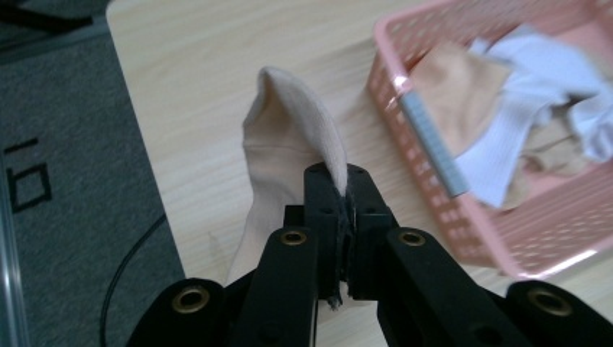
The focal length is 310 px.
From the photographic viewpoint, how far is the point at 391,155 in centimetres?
29.9

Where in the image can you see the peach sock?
[289, 145]

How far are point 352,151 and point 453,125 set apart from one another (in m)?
0.091

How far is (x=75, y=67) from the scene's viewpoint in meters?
1.059

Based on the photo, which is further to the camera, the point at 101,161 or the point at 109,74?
the point at 109,74

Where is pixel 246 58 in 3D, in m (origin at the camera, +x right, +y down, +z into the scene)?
(-0.062, -0.119, 0.323)

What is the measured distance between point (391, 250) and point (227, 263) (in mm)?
224

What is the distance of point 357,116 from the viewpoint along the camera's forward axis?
12.17 inches

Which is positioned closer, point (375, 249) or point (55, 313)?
point (375, 249)

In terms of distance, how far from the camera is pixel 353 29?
0.336 m

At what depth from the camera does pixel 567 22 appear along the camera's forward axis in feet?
1.118

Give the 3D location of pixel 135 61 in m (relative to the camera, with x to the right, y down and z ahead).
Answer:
(-0.176, -0.115, 0.320)

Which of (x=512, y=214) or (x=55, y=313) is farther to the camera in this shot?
(x=55, y=313)

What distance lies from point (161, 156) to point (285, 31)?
7.17 inches

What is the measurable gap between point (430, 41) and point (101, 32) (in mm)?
1221

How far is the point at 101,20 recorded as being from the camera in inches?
43.89

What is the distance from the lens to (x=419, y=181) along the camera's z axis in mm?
280

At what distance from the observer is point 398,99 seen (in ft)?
0.751
